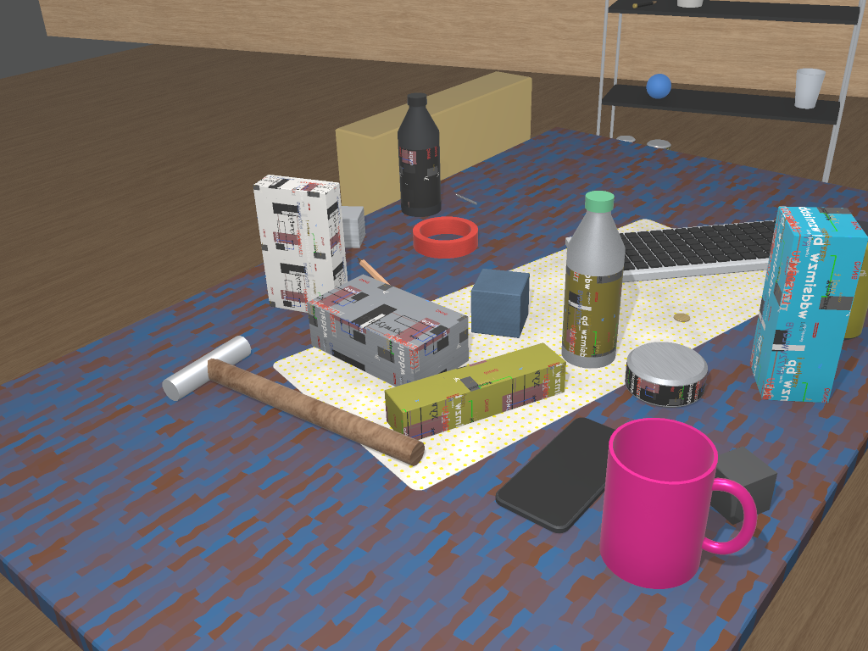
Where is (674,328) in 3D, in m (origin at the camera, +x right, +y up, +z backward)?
(0.294, -0.004, -1.067)

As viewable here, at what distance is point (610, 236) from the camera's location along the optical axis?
36.48 inches

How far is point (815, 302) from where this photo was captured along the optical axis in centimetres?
86.9

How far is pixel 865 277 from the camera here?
988 mm

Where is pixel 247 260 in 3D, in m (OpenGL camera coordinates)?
(-0.585, 0.204, -2.745)

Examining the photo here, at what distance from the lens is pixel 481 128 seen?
2.347m

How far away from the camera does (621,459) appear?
28.99 inches

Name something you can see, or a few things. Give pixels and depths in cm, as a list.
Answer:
- hammer (288,401): 91.8 cm
- block (747,475): 76.4 cm

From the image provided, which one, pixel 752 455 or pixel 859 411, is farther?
pixel 859 411

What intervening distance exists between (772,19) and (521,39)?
257.0 cm

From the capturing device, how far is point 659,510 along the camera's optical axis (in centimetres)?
67.0

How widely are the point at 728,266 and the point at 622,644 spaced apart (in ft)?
2.166

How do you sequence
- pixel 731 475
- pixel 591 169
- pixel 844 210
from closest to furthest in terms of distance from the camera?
pixel 731 475
pixel 844 210
pixel 591 169

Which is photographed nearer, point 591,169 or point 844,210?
point 844,210

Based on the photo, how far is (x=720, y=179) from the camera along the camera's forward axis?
1.492 m

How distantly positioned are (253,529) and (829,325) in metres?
0.598

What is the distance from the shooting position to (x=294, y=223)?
1.064 m

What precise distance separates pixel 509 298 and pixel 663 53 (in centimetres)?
371.2
